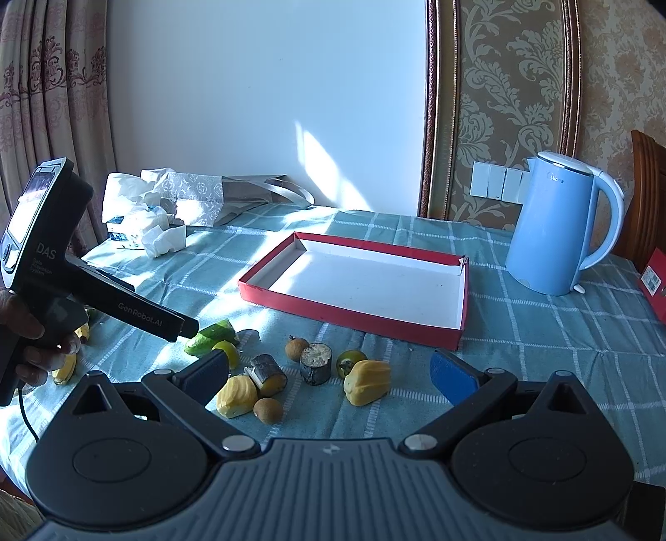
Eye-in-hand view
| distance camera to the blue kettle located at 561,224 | 0.397 metres |
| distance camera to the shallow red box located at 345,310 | 0.381 metres |
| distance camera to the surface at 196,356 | 0.350 metres |
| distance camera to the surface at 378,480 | 0.046 metres |
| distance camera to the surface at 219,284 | 0.488 metres |
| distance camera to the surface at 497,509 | 0.034 metres |
